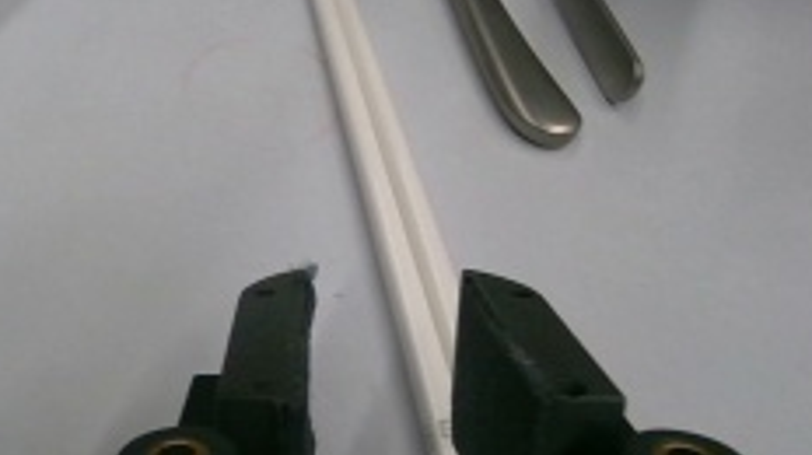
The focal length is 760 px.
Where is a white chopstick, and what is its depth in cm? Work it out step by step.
Position in the image: (418, 271)
Edges: (377, 251), (438, 235)
Apparent size = √((438 - 377)² + (251 - 235)²) = 63 px
True size ≈ 1.4 cm
Distance from the camera = focal length · true size / apparent size = 760 · 1.4 / 63 = 16.9 cm
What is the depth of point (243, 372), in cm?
8.0
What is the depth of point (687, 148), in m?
0.19
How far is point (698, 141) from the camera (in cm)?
19.6
